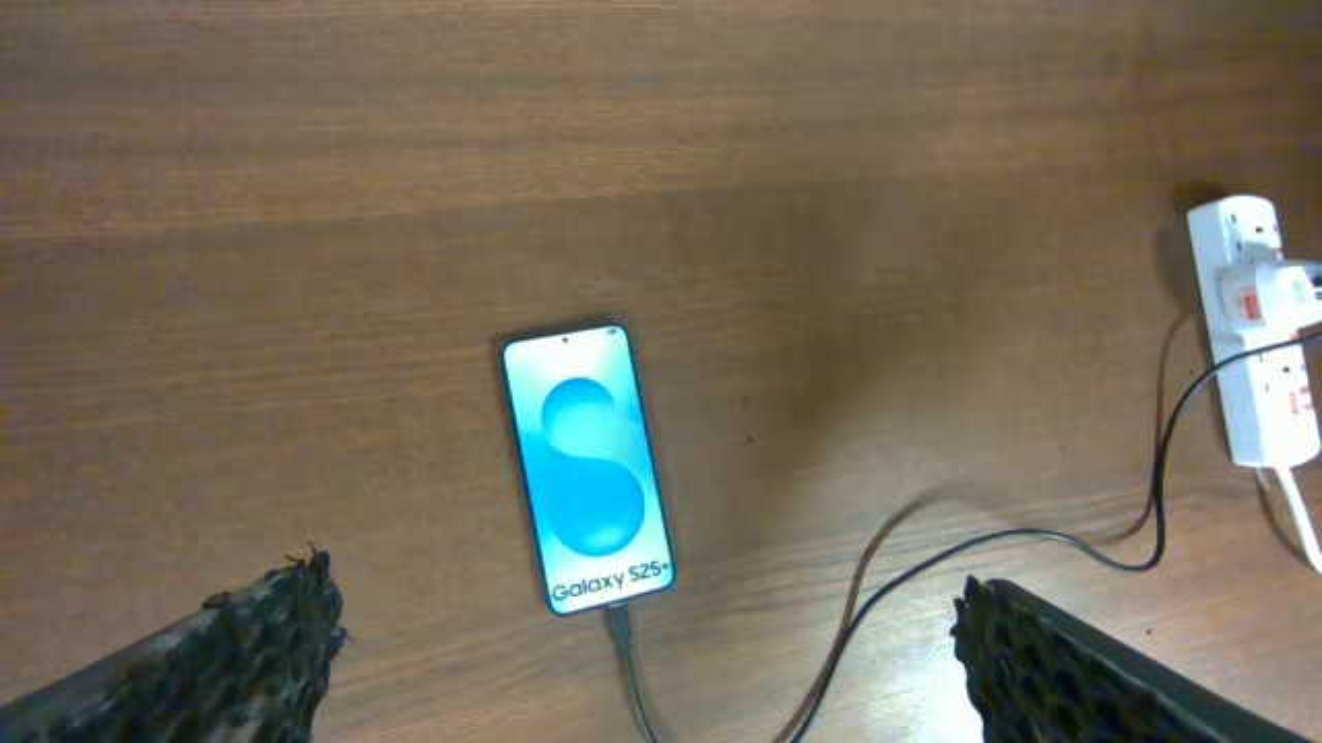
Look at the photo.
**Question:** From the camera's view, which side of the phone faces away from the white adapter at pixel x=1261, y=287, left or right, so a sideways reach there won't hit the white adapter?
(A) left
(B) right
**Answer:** (A) left

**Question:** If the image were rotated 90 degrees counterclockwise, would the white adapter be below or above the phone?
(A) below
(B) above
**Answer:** (B) above

